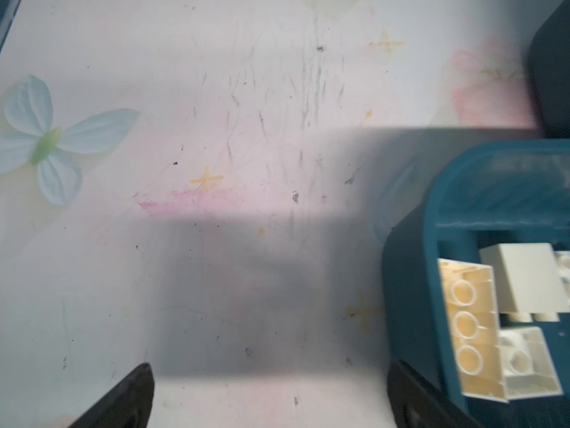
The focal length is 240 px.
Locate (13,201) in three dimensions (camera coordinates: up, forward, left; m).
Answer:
(0.009, 0.160, 0.196)

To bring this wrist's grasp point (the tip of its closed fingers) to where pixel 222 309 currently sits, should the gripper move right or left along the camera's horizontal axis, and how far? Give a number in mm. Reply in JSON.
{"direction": "left", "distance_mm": 33}

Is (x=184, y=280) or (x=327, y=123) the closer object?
(x=184, y=280)

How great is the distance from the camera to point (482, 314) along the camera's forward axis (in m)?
0.136

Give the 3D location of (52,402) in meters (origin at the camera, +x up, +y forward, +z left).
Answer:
(-0.102, 0.123, 0.136)

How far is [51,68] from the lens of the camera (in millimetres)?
200

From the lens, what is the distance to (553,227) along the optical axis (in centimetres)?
17.7

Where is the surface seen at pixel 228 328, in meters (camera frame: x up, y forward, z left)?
(-0.067, 0.143, 0.036)

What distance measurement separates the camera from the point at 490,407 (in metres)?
0.139

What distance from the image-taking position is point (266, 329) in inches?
5.66

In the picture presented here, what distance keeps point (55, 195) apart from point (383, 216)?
237 millimetres

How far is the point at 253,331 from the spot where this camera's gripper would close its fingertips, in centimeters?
5.6

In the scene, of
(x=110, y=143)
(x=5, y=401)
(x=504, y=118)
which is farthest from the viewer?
(x=504, y=118)

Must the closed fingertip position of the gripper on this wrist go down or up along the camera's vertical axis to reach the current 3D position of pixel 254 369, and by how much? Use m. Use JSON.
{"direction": "down", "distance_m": 0.029}

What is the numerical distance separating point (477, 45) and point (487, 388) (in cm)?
25.9

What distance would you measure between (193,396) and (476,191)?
191 millimetres

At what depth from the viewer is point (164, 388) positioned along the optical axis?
5.08 inches

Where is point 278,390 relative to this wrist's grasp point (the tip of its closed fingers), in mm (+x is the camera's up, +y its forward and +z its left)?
(-38, 43, -3)

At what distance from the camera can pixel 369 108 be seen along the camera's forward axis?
8.16 inches

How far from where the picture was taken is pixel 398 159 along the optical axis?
19.2 cm

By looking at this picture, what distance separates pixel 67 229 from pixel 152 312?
0.084 metres

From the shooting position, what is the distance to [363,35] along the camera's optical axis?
23.4 cm

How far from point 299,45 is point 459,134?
151 millimetres

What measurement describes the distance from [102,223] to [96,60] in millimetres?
142

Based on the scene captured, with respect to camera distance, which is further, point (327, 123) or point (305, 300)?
point (327, 123)

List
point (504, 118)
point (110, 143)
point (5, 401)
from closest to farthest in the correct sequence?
point (5, 401), point (110, 143), point (504, 118)

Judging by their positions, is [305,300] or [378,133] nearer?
[305,300]
